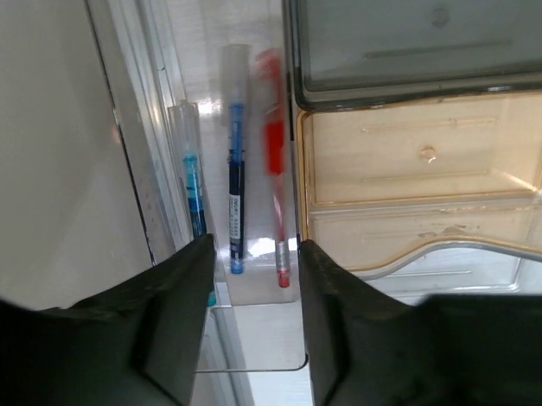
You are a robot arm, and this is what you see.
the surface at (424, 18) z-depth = 17.8 cm
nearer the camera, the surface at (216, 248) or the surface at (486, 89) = The surface at (486, 89)
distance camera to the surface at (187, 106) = 20.2 cm
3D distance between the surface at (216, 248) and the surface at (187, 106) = 9.7 cm
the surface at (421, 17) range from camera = 17.8 cm
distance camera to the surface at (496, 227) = 22.4 cm
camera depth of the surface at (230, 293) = 25.3 cm
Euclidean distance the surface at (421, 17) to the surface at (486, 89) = 5.6 cm
